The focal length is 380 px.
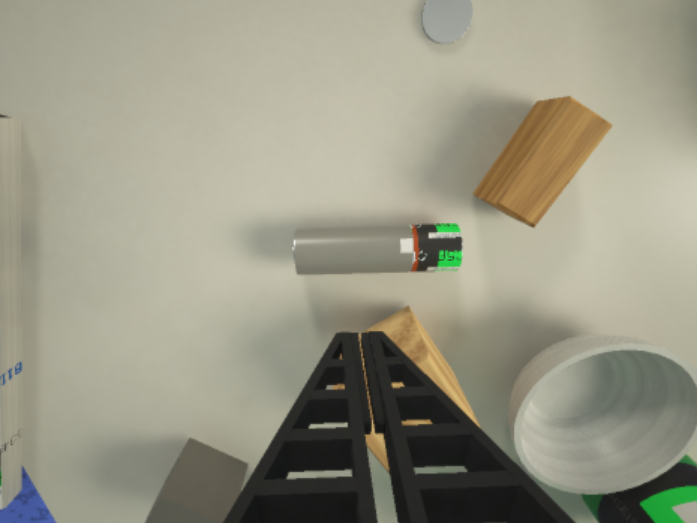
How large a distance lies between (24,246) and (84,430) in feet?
0.362

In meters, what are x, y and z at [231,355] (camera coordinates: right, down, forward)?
(-0.062, 0.050, 0.195)

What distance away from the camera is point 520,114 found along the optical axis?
0.533 feet

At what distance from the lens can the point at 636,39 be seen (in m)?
0.155

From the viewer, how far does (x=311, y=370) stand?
199 millimetres

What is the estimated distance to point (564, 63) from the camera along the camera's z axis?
0.515 feet

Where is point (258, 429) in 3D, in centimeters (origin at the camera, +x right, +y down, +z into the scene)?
(-5.1, 9.5, 21.1)

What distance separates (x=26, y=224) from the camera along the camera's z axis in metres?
0.169

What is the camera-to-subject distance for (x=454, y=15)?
0.485ft

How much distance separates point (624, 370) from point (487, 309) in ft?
0.244

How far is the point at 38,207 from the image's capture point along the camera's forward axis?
0.546ft

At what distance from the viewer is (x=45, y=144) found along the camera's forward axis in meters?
0.158

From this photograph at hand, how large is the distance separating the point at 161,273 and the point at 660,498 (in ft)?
0.861

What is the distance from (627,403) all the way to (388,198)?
0.525 ft

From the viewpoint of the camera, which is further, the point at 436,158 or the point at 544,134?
the point at 436,158
